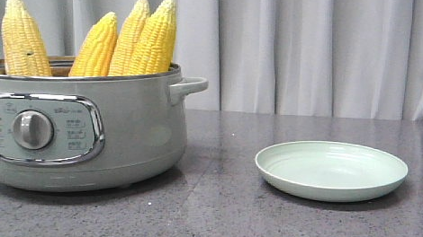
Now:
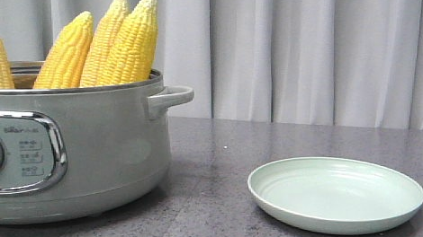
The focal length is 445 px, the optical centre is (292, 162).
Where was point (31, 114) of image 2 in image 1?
[74, 97]
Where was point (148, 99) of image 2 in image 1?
[170, 87]
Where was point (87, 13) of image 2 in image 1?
[113, 14]
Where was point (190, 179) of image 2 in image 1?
[203, 160]
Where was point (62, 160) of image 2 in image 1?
[101, 137]
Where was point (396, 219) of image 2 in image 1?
[382, 188]
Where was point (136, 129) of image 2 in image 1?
[160, 113]
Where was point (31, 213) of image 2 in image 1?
[75, 181]
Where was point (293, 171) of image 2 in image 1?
[295, 152]
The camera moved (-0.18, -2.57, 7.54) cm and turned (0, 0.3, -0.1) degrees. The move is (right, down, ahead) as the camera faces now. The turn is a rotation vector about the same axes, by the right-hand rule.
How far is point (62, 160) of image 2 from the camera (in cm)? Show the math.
In image 1: (101, 137)
Lens distortion: small
Corrected for the turn = (101, 137) rotated by (0, -0.3, 0.1) degrees = (98, 137)
Parallax in x = 98 − 62 = 36 px
Pixels from centre = 98 − 292 = -194 px
Depth = (focal length × move right − pixels from centre × move ahead) ÷ parallax = (445 × (-0.18) − (-194) × 7.54) ÷ 36 = (-80.1 − (-1462.76)) ÷ 36 = 1382.66 ÷ 36 = 38.4 cm
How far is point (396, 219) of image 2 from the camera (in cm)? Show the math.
In image 1: (382, 188)
Lens distortion: small
Corrected for the turn = (382, 188) rotated by (0, -0.3, 0.1) degrees = (380, 188)
Parallax in y = 188 − 219 = -31 px
Pixels from centre = 188 − 162 = 26 px
Depth = (focal length × move down − pixels from centre × move ahead) ÷ parallax = (445 × (-2.57) − 26 × 7.54) ÷ (-31) = (-1143.65 − 196.04) ÷ (-31) = -1339.69 ÷ (-31) = 43.2 cm
